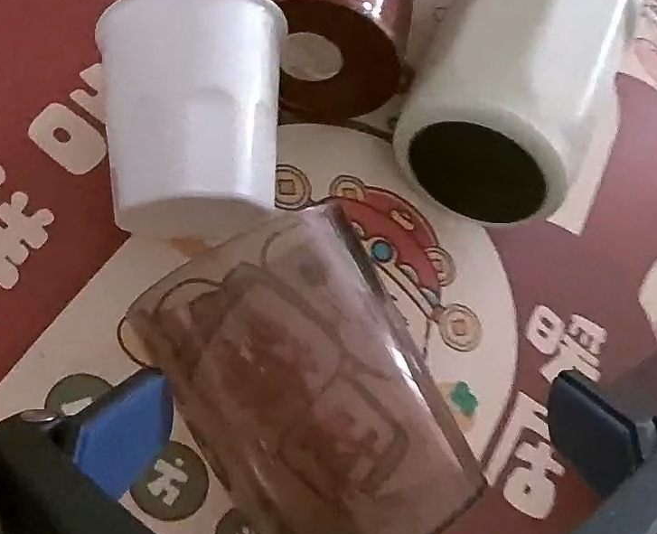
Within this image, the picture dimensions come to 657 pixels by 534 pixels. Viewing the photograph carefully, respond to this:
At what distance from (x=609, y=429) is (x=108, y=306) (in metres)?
0.148

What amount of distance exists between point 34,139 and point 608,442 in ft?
0.634

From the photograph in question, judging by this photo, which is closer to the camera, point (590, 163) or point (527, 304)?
point (527, 304)

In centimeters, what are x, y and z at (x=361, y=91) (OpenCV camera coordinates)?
(1.2, -6.4, 24.0)

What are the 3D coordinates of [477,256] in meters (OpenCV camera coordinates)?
(0.060, -0.004, 0.266)

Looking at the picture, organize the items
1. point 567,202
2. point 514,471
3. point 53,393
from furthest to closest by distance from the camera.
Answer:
point 567,202
point 514,471
point 53,393

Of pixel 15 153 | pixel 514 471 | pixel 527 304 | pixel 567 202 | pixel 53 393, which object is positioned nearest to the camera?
pixel 53 393

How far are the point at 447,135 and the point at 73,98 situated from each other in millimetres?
132

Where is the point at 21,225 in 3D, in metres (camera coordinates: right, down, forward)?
(-0.097, -0.012, 0.198)

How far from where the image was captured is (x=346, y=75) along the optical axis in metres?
0.235

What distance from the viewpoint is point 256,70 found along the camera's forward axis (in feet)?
0.623

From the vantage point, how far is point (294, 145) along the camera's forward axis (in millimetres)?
250

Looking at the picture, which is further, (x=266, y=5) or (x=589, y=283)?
(x=589, y=283)

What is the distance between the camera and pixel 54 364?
0.188 m

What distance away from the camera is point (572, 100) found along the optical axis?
0.221 meters

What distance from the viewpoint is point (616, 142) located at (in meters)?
0.335

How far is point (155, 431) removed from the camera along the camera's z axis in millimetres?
133

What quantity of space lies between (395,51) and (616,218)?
159 mm

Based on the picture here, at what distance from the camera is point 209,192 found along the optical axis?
0.178 m

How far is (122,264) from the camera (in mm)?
208

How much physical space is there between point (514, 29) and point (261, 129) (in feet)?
0.335

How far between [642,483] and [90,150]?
0.645 ft

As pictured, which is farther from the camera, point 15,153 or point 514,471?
point 514,471
